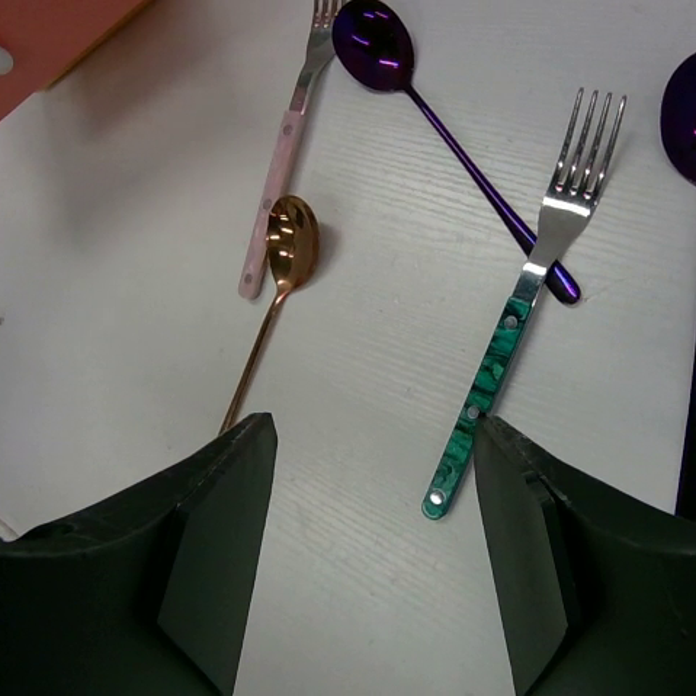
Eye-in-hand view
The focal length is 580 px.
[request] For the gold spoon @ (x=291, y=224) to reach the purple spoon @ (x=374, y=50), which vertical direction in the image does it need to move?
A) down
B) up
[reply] B) up
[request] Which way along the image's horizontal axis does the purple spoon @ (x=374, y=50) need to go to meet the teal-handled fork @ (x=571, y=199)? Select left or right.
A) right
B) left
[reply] A) right
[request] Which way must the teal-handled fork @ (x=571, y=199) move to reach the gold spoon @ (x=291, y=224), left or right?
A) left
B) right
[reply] A) left
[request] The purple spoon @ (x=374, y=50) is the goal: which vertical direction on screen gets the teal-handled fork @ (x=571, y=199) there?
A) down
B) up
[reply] B) up
